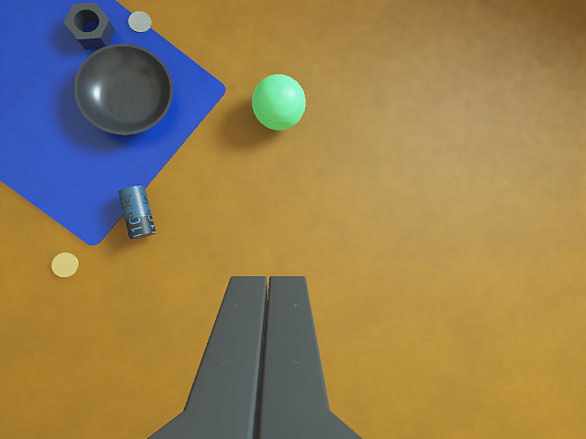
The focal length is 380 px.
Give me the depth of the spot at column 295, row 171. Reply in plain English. About 430mm from the camera.
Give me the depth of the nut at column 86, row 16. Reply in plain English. The camera is 403mm from the nut at column 86, row 16.
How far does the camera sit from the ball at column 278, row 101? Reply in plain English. That's 378mm.
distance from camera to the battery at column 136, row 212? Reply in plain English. Around 377mm.
